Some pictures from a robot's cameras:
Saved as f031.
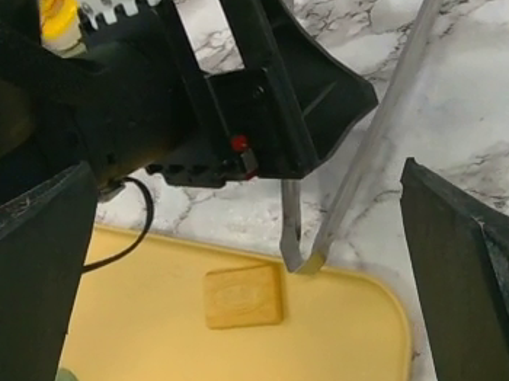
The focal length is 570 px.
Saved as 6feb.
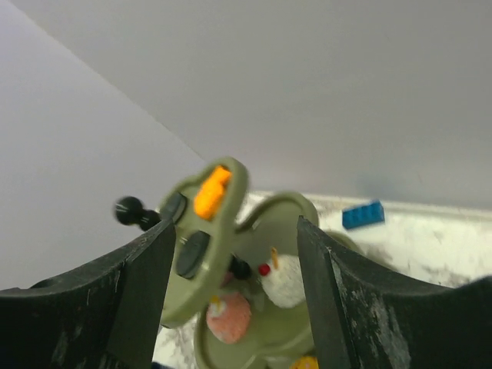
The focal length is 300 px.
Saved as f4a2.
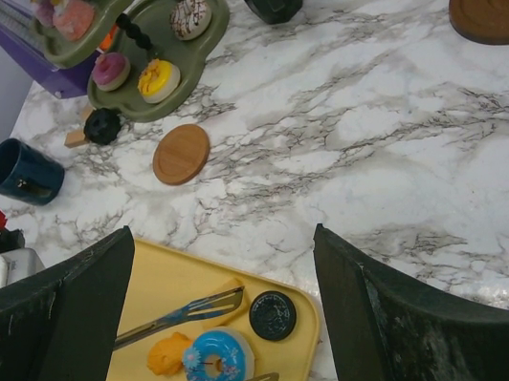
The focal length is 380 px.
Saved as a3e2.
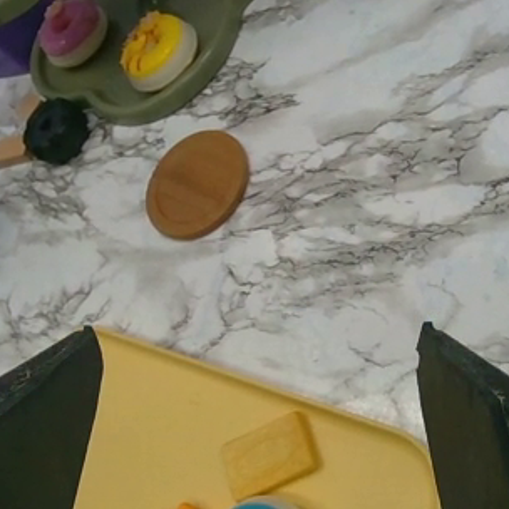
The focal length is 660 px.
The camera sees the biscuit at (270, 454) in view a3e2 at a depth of 0.382 metres.
